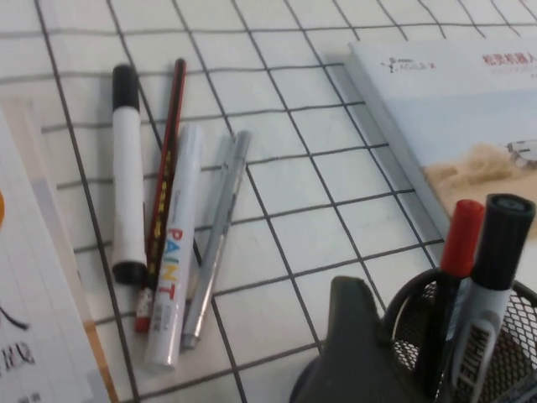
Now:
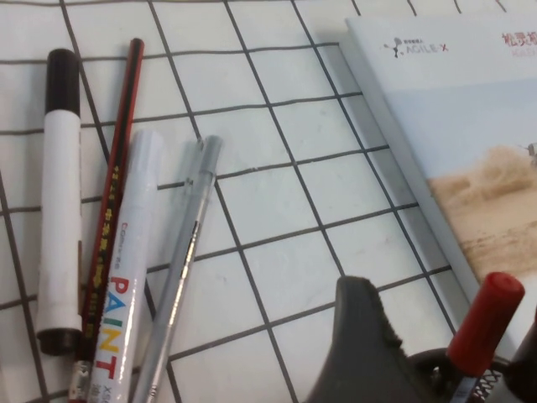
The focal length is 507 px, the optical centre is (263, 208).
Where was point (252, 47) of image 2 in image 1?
[272, 66]
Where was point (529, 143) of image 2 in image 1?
[508, 142]
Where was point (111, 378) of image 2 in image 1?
[171, 299]
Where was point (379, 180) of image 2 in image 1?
[381, 170]
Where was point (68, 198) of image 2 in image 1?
[134, 171]
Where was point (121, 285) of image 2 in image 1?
[176, 234]
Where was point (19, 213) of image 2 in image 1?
[95, 183]
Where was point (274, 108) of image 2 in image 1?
[292, 113]
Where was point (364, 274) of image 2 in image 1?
[370, 241]
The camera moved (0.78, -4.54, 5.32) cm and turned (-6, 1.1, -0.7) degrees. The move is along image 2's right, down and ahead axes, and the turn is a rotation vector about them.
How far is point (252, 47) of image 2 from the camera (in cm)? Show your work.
Same point in image 1: (272, 66)
Lens distortion: small
Corrected for the turn = (272, 66) rotated by (6, -1.1, 0.7) degrees = (265, 7)
Disparity in y = 7 - 47 = -40 px
Pixels from centre = 7 - 208 = -201 px
Depth = (focal length * move down - pixels from centre * move ahead) / disparity = (507 * (-4.54) - (-201) * 5.32) / (-40) = (-2301.78 - (-1069.32)) / (-40) = -1232.46 / (-40) = 30.8 cm
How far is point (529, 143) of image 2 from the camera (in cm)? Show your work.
Same point in image 1: (508, 142)
Lens distortion: small
Corrected for the turn = (508, 142) rotated by (6, -1.1, 0.7) degrees = (502, 91)
Disparity in y = 91 - 143 = -52 px
Pixels from centre = 91 - 208 = -117 px
Depth = (focal length * move down - pixels from centre * move ahead) / disparity = (507 * (-4.54) - (-117) * 5.32) / (-52) = (-2301.78 - (-622.44)) / (-52) = -1679.34 / (-52) = 32.3 cm
